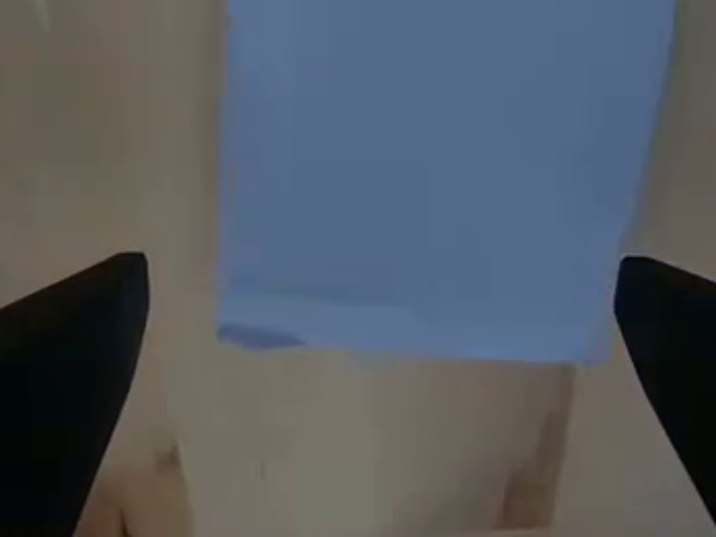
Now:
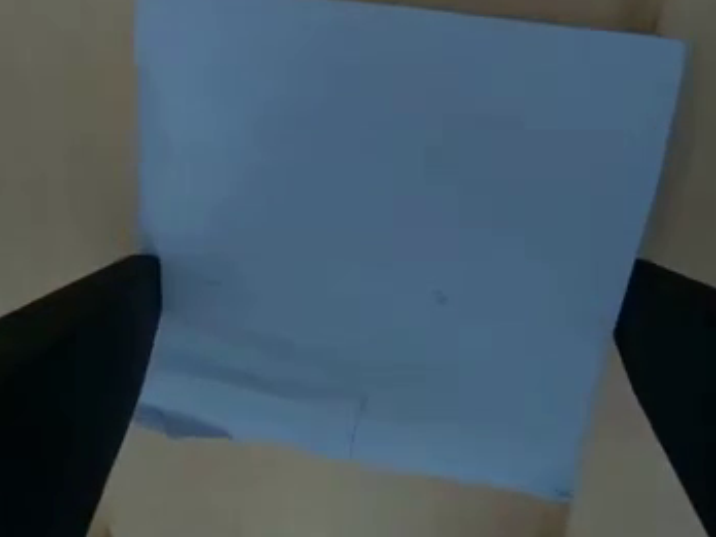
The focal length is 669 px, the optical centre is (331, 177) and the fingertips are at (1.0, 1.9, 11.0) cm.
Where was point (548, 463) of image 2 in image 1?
[573, 339]
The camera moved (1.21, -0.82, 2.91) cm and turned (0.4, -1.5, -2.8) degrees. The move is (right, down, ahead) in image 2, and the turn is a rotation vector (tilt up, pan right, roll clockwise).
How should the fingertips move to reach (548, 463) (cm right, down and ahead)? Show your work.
Match in image 1: (573, 339)
Lens distortion: small
With the camera's turn undone = (573, 339) rotated by (-0.4, 1.5, 2.8) degrees = (585, 358)
Disparity in y = 358 - 463 = -105 px
Pixels from centre = 358 - 177 = 181 px
Depth = (focal length * move down - pixels from centre * move ahead) / disparity = (669 * (-0.82) - 181 * 2.91) / (-105) = (-548.58 - 526.71) / (-105) = -1075.29 / (-105) = 10.2 cm
Right of the camera = (x - centre x) * depth / focal length = (548 - 331) * 10.2 / 669 = 3.3 cm
Down from the camera = (y - centre y) * depth / focal length = (463 - 177) * 10.2 / 669 = 4.4 cm
Offset = (right, down, depth) - fingertips = (3.3, 4.4, 10.2) - (1.0, 1.9, 11.0) = (2.3, 2.5, -0.8) cm
Is that point where the fingertips would close? no
